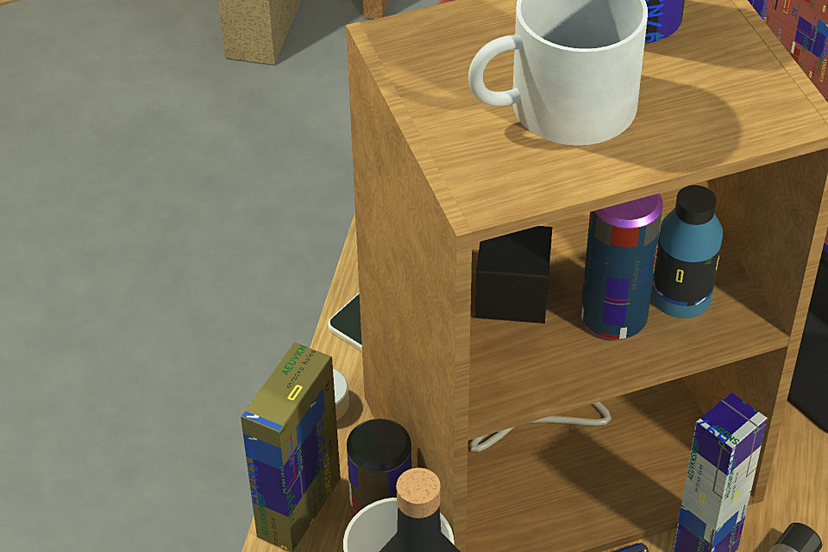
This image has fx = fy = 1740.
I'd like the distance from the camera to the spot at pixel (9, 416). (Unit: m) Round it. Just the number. 2.5
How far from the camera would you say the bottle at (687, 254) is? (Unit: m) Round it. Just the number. 1.3
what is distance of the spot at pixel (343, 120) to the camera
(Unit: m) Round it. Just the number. 2.9
